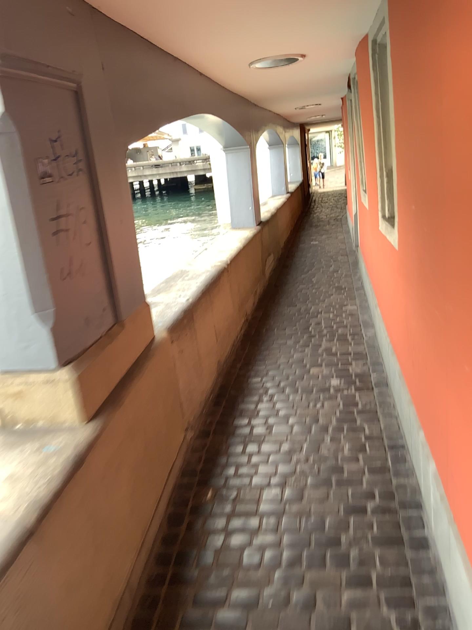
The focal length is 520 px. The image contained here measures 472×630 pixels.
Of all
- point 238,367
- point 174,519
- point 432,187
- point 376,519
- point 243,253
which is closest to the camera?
point 432,187

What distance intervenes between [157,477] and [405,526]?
105 centimetres

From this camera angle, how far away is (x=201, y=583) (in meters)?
1.90

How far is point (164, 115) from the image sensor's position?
9.58 ft

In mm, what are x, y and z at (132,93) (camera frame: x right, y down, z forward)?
(-477, -1002, 2449)

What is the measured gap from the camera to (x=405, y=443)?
234 cm

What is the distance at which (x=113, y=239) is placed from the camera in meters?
2.16

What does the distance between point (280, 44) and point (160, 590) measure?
2875 millimetres

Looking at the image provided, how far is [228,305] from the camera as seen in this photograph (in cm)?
403

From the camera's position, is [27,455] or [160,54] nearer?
[27,455]

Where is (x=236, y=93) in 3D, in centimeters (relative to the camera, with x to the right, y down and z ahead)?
(1, -190, 464)

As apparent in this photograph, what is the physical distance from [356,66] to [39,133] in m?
2.50

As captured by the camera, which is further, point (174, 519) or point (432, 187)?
point (174, 519)

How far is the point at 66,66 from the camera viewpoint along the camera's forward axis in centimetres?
177

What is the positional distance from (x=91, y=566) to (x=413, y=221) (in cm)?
151

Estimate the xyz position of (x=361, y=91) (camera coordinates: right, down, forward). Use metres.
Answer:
(0.84, -1.44, 3.48)

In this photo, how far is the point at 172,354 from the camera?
2699 millimetres

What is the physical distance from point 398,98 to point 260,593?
190cm

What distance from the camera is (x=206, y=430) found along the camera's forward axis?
2.95 metres

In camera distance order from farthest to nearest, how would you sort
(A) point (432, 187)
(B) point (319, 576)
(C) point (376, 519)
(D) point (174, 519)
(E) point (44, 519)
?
(D) point (174, 519)
(C) point (376, 519)
(B) point (319, 576)
(A) point (432, 187)
(E) point (44, 519)

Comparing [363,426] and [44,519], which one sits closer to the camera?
[44,519]

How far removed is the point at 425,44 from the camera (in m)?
1.43

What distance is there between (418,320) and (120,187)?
52.4 inches
